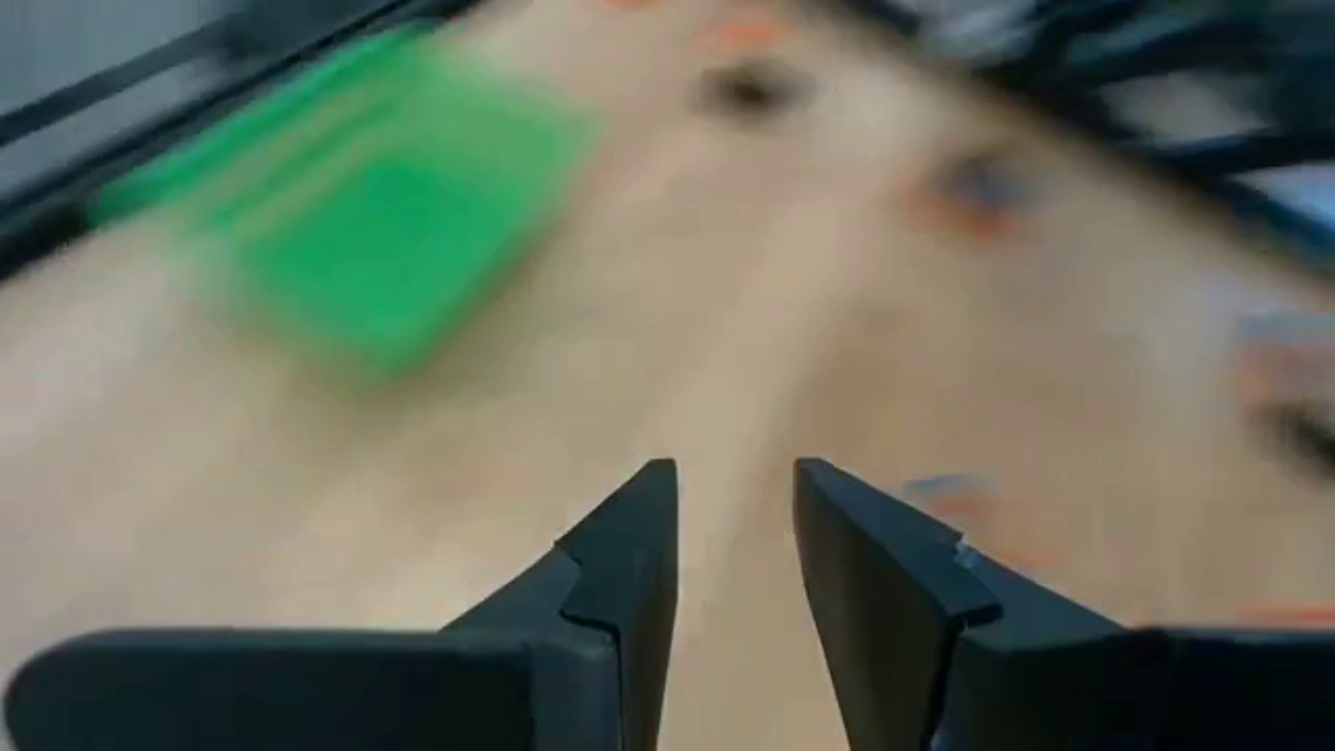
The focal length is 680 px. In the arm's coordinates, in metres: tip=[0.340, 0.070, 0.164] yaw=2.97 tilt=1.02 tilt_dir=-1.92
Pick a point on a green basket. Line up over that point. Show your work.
Green basket: at (363, 195)
Spot straight below the gripper: (576, 712)
Gap right in the picture: about -0.127 m
Gap up in the picture: about 0.225 m
Picture right, in the arm's axes = (cos(yaw), sin(yaw)) = (cos(2.97), sin(2.97)) = (-0.985, 0.171)
Picture up, in the arm's axes = (-sin(yaw), cos(yaw)) = (-0.171, -0.985)
Move = gap right * picture right + gap up * picture up = -0.127 * (-0.985, 0.171) + 0.225 * (-0.171, -0.985) = (0.087, -0.243) m
Goal = tip + move = (0.340, 0.070) + (0.087, -0.243) = (0.427, -0.173) m
Length of the move = sqrt(0.087^2 + (-0.243)^2) = 0.258 m
Already lined up (within 0.02 m)? 0.258 >= 0.02, so no
